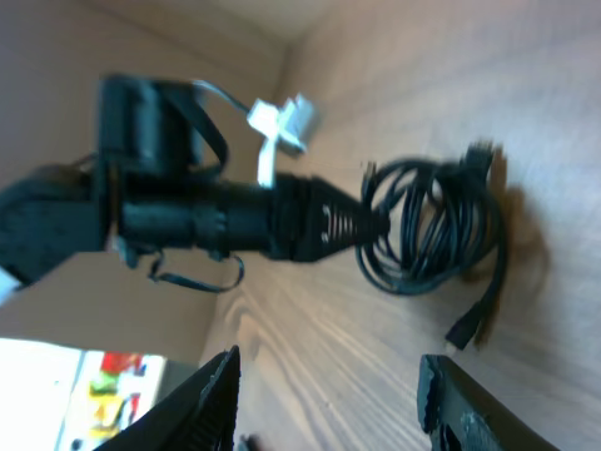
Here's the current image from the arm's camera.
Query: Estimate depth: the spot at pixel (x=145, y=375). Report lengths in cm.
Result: roughly 216.9 centimetres
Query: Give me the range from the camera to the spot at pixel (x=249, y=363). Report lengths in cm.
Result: roughly 68.7 centimetres
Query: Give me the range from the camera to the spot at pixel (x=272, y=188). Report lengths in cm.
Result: roughly 30.7 centimetres
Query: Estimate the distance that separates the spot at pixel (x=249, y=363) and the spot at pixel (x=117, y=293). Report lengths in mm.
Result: roughly 372 millimetres
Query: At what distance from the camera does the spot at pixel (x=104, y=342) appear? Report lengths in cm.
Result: roughly 89.2 centimetres
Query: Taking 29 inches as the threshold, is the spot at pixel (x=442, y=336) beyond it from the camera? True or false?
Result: false
